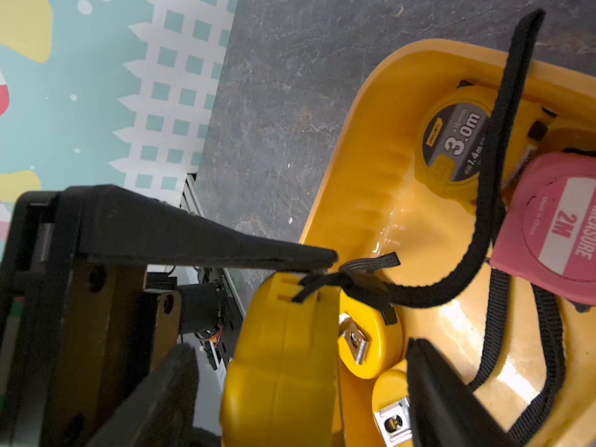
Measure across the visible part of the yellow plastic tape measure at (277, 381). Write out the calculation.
Physical size ≈ 2.7 cm
Edge pixels: (226, 380), (337, 383)
Size in pixels = √((337 - 226)² + (383 - 380)²) = 111 px
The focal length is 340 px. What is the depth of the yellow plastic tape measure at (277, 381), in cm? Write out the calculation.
Distance = focal length · physical size / size in pixels = 340 · 2.7 / 111 = 8.3 cm
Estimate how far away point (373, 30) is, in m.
0.302
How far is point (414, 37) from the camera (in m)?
0.264
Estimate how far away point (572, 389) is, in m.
0.163
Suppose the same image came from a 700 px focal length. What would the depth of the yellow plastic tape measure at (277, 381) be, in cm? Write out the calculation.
Distance = focal length · physical size / size in pixels = 700 · 2.7 / 111 = 17.0 cm
